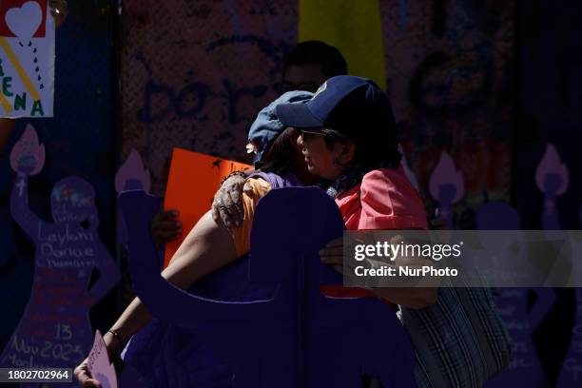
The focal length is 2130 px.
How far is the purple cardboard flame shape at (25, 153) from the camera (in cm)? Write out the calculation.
Edges: (28, 123), (28, 176)
Physical span ~ 27.5 cm
Apparent span = 176 - 123 = 53 px
Distance from the camera = focal length * physical span / apparent span = 2130 * 27.5 / 53 = 1105.2 cm
